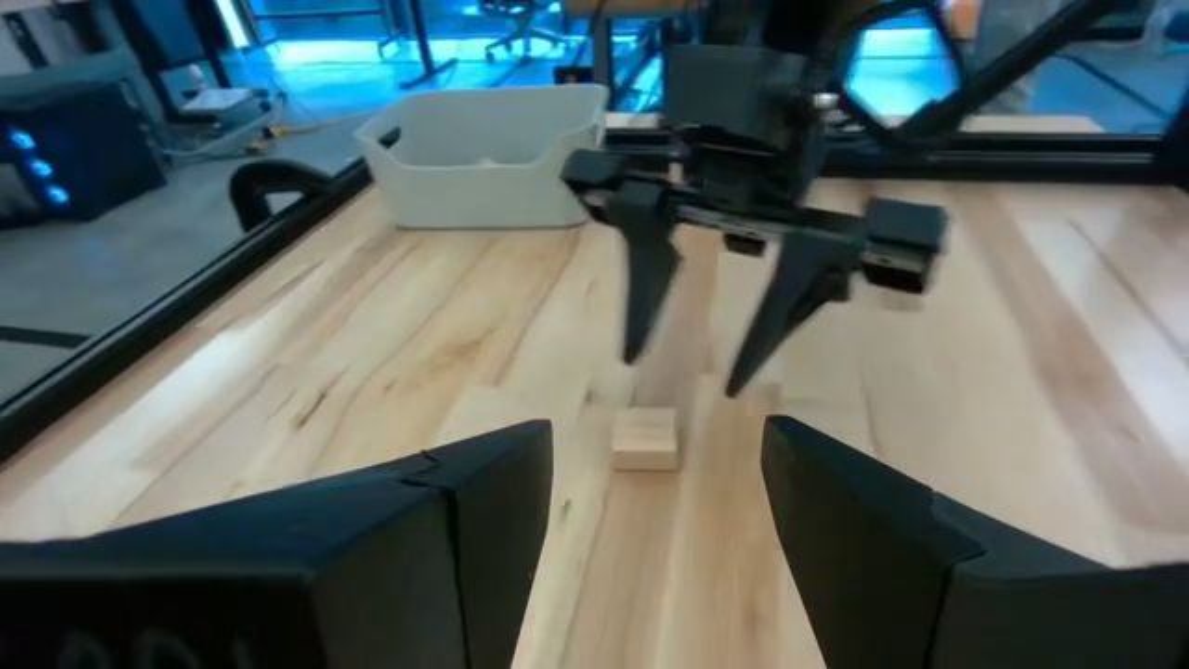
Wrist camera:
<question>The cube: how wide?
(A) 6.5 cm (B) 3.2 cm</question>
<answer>B</answer>
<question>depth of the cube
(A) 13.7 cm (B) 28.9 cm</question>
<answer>B</answer>
